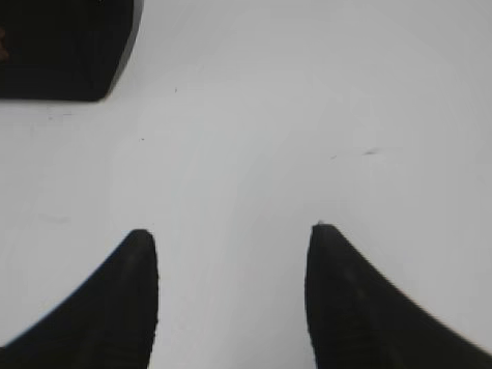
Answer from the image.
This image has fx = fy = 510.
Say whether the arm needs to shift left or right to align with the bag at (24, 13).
left
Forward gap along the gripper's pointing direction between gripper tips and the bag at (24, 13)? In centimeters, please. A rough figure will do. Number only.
28
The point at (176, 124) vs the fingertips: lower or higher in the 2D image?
higher
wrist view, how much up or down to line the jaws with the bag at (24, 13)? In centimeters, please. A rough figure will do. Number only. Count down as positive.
-2
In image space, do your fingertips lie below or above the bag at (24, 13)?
below
